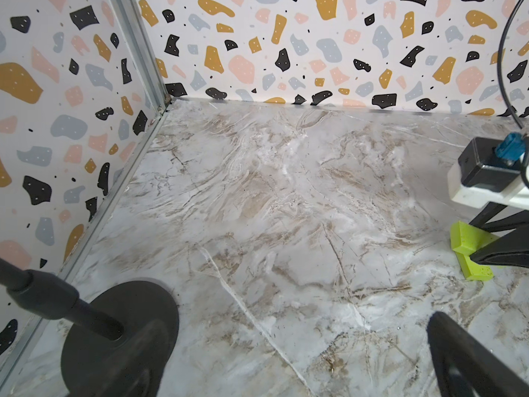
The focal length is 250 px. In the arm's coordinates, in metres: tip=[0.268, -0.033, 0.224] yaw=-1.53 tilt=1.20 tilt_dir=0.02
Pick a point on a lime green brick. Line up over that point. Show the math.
Lime green brick: pixel (469, 239)
Spot straight below the gripper: (279, 392)
Error right in the image ≈ 0.198 m
Error up in the image ≈ 0.114 m
Image right, in the arm's axes = (cos(yaw), sin(yaw)) = (cos(-1.53), sin(-1.53)) = (0.041, -0.999)
Image up, in the arm's axes = (-sin(yaw), cos(yaw)) = (0.999, 0.041)
Move = error right · image right + error up · image up = 0.198 · (0.041, -0.999) + 0.114 · (0.999, 0.041) = (0.122, -0.193) m
Goal = tip + move = (0.268, -0.033) + (0.122, -0.193) = (0.390, -0.226) m
Length of the move = √(0.122² + (-0.193)²) = 0.228 m
Lined up already (within 0.02 m)? 0.228 ≥ 0.02, so no
